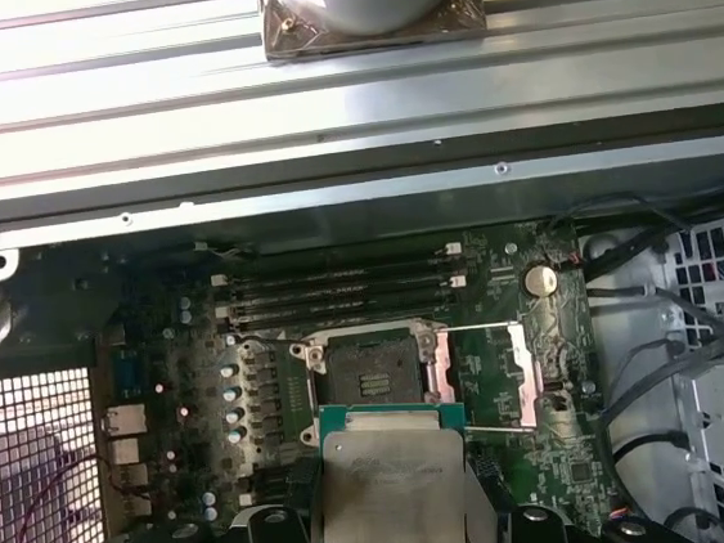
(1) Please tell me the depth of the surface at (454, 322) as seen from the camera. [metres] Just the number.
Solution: 0.327
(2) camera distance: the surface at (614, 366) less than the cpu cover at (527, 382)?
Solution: nope
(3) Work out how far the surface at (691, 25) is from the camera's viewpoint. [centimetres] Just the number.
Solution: 36.6
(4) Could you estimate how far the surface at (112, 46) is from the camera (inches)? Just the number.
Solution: 15.0
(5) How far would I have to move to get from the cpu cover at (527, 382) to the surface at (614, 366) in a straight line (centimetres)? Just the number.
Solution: 8.8
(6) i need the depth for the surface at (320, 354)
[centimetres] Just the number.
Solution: 32.0
